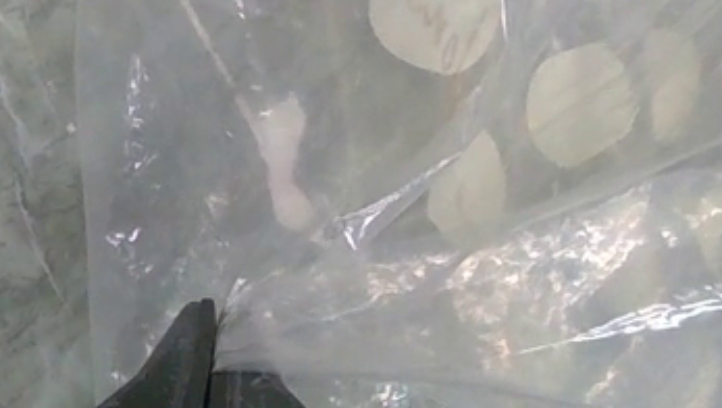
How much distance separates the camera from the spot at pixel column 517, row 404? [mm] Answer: About 211 mm.
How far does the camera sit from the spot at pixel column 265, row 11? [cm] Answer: The camera is 18.1 cm from the spot at pixel column 265, row 11.
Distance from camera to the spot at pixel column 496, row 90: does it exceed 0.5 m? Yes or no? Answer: No.
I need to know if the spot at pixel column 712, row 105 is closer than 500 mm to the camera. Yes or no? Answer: Yes.
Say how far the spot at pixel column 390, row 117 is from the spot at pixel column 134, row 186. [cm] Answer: Somewhere around 5.6 cm.
